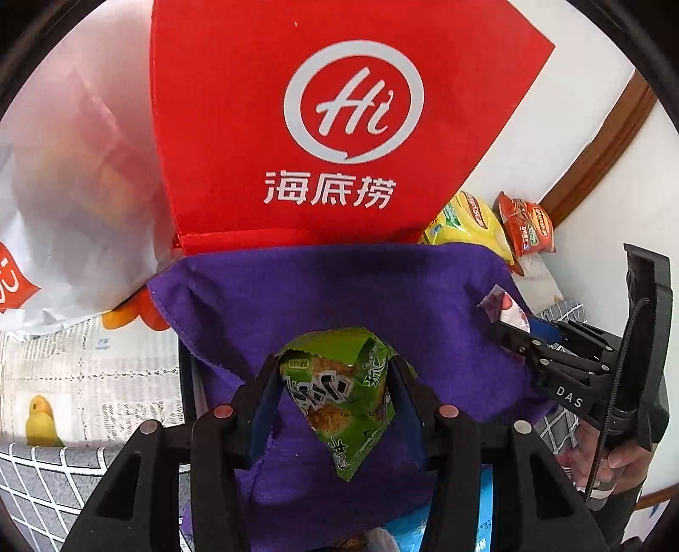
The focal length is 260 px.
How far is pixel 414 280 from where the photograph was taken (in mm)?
255

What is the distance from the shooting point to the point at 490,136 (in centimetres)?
14.4

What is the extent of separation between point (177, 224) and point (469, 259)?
0.291 metres

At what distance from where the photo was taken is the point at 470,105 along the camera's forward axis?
0.120 metres

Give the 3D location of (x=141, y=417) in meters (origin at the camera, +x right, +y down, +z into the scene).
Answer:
(-0.138, 0.088, 0.134)

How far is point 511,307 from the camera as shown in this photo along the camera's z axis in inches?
6.92

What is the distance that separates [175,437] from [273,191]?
15.1cm

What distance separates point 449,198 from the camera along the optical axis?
0.203m

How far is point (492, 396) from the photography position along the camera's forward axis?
20.6 centimetres

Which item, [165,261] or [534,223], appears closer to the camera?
[165,261]

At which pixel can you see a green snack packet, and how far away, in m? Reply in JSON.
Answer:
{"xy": [339, 390], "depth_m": 0.096}

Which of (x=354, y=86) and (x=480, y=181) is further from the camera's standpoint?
(x=480, y=181)

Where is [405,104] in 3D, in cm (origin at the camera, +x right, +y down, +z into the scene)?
(4.2, -11.3, 12.1)

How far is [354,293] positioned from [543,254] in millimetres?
592

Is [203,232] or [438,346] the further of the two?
[438,346]

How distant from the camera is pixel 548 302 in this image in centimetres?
32.5

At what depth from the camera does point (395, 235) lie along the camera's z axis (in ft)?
0.758

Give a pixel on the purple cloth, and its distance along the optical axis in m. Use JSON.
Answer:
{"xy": [339, 288], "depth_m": 0.228}

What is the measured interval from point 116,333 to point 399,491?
249 millimetres
